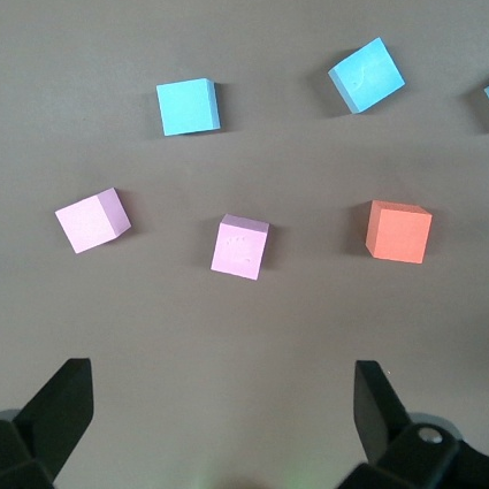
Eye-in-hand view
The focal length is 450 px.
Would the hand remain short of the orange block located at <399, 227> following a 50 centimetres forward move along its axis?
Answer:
no
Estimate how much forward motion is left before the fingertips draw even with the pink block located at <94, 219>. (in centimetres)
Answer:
approximately 40.1 centimetres
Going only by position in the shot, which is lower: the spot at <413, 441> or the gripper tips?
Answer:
the spot at <413, 441>
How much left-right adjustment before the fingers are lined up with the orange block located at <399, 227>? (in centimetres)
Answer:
18.8 centimetres to the right
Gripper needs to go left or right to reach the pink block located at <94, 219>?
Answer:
left
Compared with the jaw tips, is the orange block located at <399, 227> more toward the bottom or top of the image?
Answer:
top
